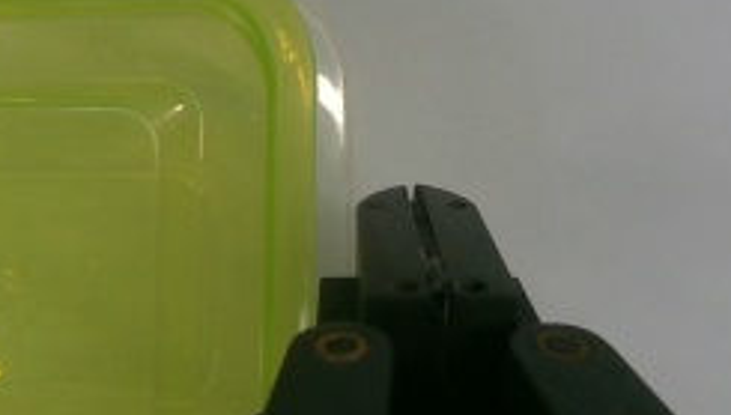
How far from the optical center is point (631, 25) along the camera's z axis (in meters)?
0.145

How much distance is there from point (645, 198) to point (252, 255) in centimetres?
8.7

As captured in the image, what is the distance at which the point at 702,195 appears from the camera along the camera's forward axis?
0.472 feet

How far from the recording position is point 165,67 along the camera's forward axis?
0.134 metres

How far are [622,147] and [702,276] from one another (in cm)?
3.3

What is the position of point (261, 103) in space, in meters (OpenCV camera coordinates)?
(-0.021, -0.021, 0.132)

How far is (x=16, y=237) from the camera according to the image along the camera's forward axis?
5.50 inches

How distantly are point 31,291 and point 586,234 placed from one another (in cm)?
12.2

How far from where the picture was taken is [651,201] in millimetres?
144

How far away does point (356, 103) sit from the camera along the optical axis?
0.484 ft

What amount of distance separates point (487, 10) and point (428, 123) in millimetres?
29

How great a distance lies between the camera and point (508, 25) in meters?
0.146

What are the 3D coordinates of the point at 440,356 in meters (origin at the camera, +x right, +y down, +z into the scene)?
(0.009, 0.018, 0.078)

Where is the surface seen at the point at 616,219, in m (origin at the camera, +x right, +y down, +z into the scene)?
(0.056, 0.003, 0.144)

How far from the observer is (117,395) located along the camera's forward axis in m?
0.138

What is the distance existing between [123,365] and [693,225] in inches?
5.03

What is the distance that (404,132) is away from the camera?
14.7 centimetres
